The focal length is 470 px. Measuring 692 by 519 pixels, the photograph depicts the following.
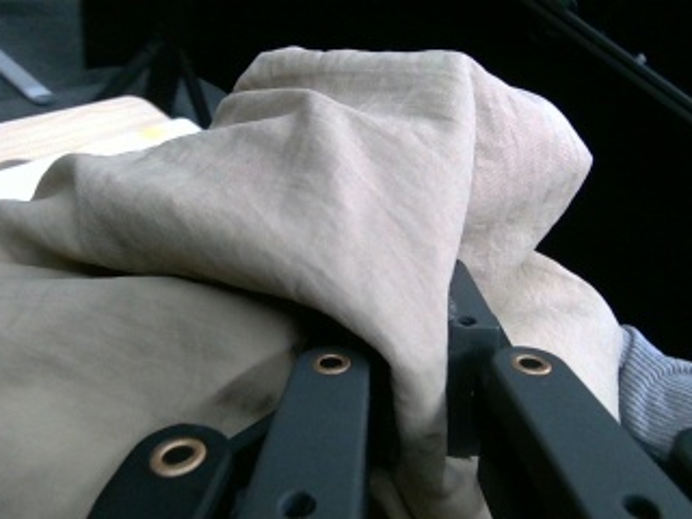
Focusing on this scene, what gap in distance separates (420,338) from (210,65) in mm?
1894

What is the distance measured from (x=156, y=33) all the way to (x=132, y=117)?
120.1 cm

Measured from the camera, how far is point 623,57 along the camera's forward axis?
3.517ft

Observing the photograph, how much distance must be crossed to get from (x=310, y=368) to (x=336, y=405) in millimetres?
10

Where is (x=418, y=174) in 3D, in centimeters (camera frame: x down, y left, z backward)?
(-1.6, -1.4, -8.8)

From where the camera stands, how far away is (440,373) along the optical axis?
0.252 feet

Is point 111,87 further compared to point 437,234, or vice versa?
point 111,87

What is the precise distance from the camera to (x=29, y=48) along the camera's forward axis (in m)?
1.707

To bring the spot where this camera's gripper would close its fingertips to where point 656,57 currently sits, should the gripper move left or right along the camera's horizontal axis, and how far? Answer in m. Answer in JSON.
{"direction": "right", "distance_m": 0.718}

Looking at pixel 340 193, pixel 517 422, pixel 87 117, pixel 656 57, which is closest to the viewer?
pixel 517 422

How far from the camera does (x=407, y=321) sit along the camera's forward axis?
7.7cm

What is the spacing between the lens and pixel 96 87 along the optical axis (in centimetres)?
172.7

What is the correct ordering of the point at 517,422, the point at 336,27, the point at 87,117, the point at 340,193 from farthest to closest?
the point at 336,27 > the point at 87,117 > the point at 340,193 > the point at 517,422

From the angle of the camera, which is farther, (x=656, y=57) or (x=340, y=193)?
(x=656, y=57)

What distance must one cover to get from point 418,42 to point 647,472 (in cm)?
142.2

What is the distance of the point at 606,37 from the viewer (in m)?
1.101

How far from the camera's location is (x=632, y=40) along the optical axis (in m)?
1.083

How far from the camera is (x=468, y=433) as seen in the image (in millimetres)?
83

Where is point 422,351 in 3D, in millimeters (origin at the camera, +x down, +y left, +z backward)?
(15, -13, -76)

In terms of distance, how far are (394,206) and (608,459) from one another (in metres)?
0.051

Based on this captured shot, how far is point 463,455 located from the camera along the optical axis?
0.273ft

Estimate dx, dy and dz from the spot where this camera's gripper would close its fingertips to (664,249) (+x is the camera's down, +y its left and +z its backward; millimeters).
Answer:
(-33, -823, -1082)

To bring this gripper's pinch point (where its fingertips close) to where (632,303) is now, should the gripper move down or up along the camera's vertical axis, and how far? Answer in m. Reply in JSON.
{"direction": "down", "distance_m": 0.117}

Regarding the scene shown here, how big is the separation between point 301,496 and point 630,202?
137.5 centimetres

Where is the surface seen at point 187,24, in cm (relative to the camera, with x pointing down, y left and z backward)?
(-83.0, 56.0, -167.0)

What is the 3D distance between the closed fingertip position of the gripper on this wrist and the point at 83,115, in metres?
0.665
